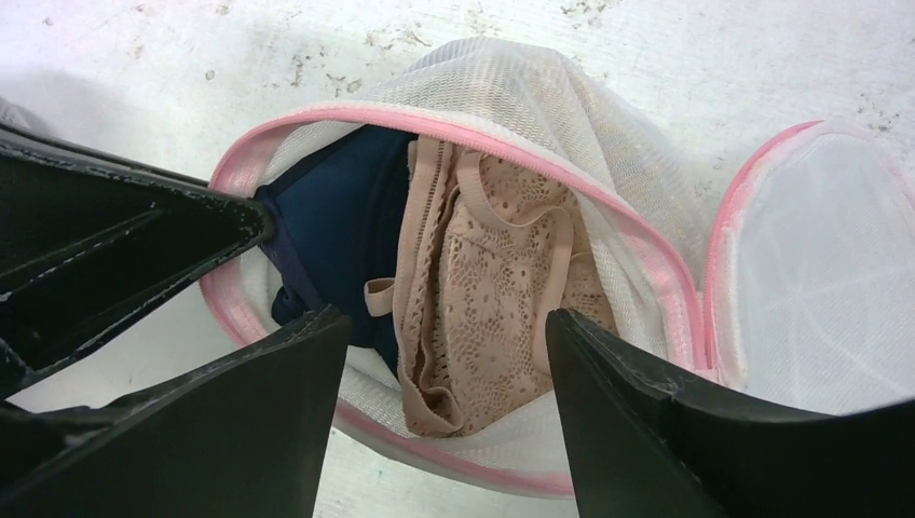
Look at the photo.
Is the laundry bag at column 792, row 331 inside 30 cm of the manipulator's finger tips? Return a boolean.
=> True
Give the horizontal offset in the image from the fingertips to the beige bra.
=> 1.8 cm to the right.
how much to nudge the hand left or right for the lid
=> 19.0 cm to the right.
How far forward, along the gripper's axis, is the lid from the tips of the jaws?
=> ~7.5 cm.
